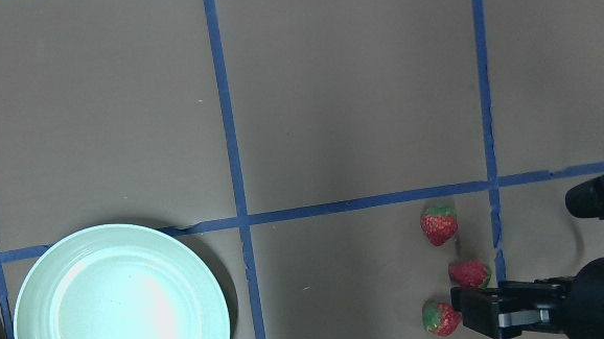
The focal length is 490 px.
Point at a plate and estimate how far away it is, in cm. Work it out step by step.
Location: (115, 290)
Edge pixels: (15, 309), (229, 333)
Span in pixels = sqrt((229 - 15)**2 + (333 - 309)**2) = 215 px
Actual span ~ 18.7 cm
Distance = focal length * actual span / span in pixels = 490 * 18.7 / 215 = 42.6 cm
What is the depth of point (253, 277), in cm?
45.4
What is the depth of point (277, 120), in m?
0.44
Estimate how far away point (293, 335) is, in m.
0.46
